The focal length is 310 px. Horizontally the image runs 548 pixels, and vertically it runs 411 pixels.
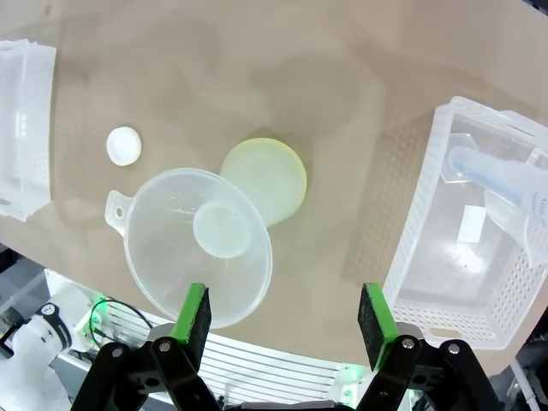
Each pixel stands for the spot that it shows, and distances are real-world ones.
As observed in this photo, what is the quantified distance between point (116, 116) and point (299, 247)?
31.1cm

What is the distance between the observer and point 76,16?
0.335 m

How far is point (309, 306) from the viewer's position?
42.9 centimetres

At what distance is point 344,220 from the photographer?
1.248ft

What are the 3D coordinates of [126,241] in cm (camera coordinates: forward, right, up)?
(18.1, -9.6, -2.1)

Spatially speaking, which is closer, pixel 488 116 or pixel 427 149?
pixel 488 116

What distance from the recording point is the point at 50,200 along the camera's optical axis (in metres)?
0.446

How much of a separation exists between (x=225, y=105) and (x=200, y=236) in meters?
0.196

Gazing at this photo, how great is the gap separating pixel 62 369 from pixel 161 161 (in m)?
0.935

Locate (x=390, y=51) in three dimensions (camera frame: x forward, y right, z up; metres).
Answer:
(0.307, 0.131, 0.180)

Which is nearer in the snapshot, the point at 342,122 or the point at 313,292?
the point at 342,122

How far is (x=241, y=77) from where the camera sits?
1.122ft

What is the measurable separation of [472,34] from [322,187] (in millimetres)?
276

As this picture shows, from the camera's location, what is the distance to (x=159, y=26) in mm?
332

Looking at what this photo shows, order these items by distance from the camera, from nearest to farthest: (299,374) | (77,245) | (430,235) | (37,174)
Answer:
(430,235) → (37,174) → (77,245) → (299,374)

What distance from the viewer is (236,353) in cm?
66.9

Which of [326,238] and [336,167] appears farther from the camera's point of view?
[326,238]

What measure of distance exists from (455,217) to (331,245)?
0.169m

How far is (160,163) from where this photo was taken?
39.2cm

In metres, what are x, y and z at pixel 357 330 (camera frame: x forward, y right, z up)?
(0.431, 0.121, -0.184)

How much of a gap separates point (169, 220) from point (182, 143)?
204mm

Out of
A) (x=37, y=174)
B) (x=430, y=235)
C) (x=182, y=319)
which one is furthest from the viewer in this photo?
(x=37, y=174)

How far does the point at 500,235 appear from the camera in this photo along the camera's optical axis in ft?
1.156
